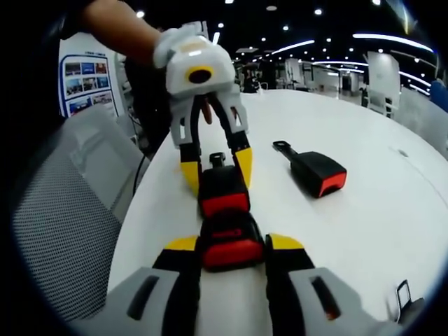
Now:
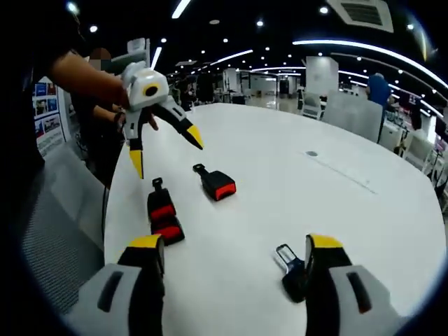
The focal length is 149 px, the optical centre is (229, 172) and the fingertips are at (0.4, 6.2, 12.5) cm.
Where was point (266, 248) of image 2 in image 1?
[385, 285]
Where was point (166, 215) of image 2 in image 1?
[232, 211]
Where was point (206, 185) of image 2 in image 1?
[302, 171]
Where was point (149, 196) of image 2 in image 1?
[203, 174]
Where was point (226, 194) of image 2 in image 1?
[332, 189]
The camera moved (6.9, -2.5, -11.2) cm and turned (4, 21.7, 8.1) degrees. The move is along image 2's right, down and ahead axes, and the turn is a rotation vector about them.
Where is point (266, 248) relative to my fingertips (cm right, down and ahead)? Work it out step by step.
Match in image 1: (385, 285)
Lens distortion: too large to triangulate
Estimated depth: about 19.2 cm
Right of the camera: about 5.4 cm
Down from the camera: about 11.1 cm
Offset = (right, down, depth) - fingertips = (5.4, 11.1, 19.2) - (0.4, 6.2, 12.5) = (5.0, 4.9, 6.7) cm
Would the fingertips close on that exact spot? no
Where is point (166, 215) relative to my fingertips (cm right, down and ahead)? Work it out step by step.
Match in image 1: (232, 211)
Lens distortion: too large to triangulate
Estimated depth: about 23.1 cm
Right of the camera: about -10.8 cm
Down from the camera: about 7.4 cm
Offset = (right, down, depth) - fingertips = (-10.8, 7.4, 23.1) - (0.4, 6.2, 12.5) = (-11.2, 1.2, 10.6) cm
Would the fingertips close on that exact spot? no
